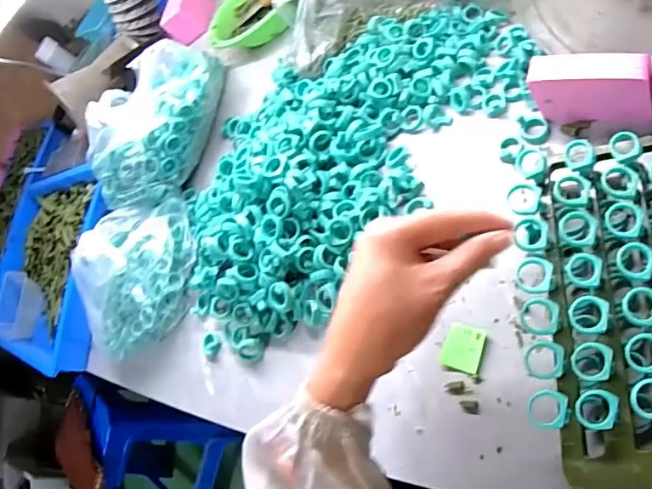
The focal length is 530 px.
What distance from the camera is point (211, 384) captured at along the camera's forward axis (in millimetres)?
638

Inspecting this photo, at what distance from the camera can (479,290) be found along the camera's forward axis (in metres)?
0.453

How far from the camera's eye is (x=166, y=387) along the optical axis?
68.0 cm

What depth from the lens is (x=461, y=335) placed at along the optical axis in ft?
1.467

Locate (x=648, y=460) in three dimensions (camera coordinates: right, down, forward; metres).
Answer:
(0.207, 0.143, 0.275)

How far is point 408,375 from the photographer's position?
0.469m

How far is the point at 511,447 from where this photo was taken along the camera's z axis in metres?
0.386

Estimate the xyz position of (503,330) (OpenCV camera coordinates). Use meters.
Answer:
(0.151, 0.073, 0.424)

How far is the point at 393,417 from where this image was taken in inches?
18.19

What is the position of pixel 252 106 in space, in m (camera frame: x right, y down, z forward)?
(-0.123, -0.206, 0.777)

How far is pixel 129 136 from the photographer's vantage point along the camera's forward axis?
716 millimetres

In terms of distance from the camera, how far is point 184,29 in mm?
1015
